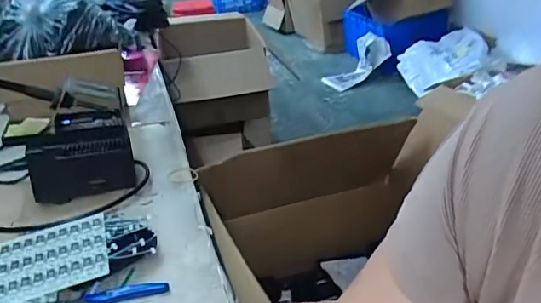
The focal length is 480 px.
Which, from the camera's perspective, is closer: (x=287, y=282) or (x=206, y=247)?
(x=206, y=247)

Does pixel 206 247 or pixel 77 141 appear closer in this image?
pixel 206 247

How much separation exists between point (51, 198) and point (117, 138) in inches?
5.36

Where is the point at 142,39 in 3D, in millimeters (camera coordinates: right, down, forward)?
(-366, -321, 1393)

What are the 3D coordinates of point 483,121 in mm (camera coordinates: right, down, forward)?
(122, -17, 274)

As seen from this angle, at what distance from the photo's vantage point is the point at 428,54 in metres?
2.58

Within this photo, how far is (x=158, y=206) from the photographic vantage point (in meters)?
0.68

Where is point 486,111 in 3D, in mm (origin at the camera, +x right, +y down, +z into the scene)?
(124, -23, 275)

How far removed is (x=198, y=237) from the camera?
0.61 metres

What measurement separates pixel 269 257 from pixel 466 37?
78.30 inches

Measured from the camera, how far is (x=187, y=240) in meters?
0.60

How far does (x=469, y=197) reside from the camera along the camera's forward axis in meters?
0.27

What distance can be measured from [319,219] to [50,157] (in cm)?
63.0

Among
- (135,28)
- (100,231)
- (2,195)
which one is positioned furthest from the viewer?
(135,28)

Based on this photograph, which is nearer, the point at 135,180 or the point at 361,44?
the point at 135,180

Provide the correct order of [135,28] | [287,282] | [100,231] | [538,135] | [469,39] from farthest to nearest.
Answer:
1. [469,39]
2. [135,28]
3. [287,282]
4. [100,231]
5. [538,135]

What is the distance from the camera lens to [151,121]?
3.110 feet

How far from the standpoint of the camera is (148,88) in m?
1.15

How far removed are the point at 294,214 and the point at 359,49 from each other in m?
1.83

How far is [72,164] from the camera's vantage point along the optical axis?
69.1 centimetres

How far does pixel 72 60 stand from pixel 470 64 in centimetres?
207.6

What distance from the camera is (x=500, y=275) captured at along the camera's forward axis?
0.828 feet

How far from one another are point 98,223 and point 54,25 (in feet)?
1.60
